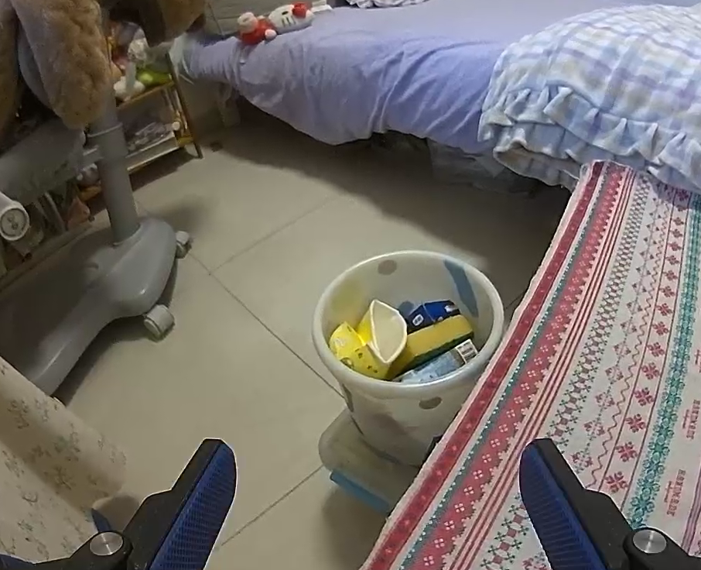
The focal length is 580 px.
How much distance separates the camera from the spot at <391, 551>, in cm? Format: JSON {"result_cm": 28.0}
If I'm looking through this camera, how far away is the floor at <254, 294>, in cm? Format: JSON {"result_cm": 102.7}
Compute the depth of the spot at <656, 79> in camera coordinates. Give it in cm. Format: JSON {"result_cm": 53.7}
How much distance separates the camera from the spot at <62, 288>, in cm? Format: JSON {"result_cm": 100.0}
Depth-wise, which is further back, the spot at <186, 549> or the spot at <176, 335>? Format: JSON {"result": "spot at <176, 335>"}
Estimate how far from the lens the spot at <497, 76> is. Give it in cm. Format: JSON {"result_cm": 77.2}
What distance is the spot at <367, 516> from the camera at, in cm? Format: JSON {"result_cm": 62.3}
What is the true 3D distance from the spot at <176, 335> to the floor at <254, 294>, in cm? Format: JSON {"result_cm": 18.9}
